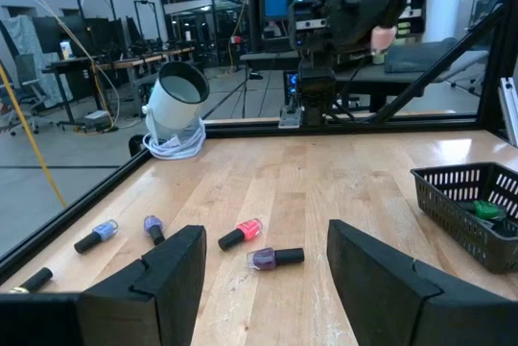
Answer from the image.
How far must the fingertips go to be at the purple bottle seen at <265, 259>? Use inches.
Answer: 9.6
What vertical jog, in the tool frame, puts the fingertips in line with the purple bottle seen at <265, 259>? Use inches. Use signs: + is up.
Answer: -5.8
